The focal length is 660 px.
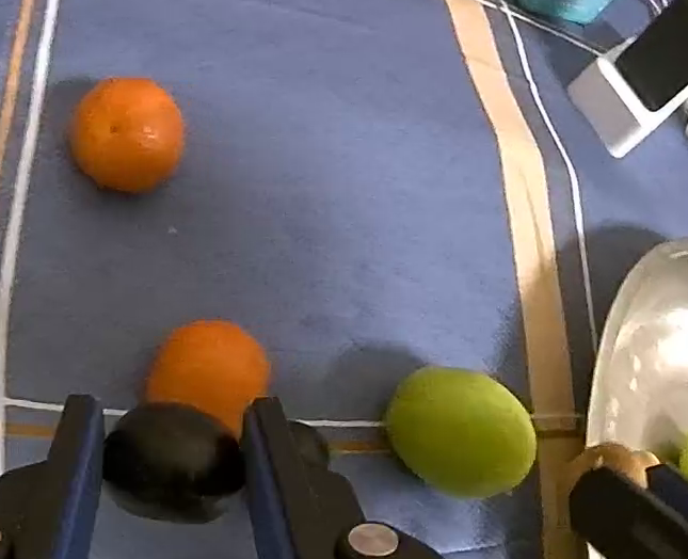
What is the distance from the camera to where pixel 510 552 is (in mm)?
220

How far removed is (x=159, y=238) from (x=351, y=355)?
7.4 cm

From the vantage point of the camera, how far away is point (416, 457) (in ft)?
0.652

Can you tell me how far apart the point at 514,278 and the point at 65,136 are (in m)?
0.181

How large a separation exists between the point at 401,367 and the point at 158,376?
0.297 feet

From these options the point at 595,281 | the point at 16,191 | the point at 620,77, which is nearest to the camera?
the point at 16,191

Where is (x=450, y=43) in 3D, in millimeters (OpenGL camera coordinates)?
(57, 114, -308)

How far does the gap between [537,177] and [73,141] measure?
0.200m

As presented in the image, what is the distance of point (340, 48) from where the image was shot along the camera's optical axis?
0.893 ft

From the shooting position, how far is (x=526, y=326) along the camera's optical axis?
25.8cm

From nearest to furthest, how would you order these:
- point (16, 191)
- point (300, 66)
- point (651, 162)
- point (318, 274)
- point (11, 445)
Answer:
point (11, 445), point (16, 191), point (318, 274), point (300, 66), point (651, 162)

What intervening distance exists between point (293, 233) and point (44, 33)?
0.119 metres

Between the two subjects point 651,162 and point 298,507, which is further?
point 651,162

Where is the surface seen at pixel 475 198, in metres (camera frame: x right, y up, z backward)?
(0.055, 0.032, -0.268)

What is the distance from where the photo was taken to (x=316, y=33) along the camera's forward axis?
26.9 cm

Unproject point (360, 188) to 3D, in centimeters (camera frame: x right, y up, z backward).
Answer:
(0.6, 3.4, -24.5)

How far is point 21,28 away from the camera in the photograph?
20.9cm

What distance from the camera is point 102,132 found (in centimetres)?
18.4

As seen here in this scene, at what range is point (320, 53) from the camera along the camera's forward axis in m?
0.265

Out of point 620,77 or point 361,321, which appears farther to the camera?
point 620,77

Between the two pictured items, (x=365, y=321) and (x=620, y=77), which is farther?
(x=620, y=77)

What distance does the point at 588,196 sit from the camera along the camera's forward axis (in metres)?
0.303

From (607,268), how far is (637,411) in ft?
0.219
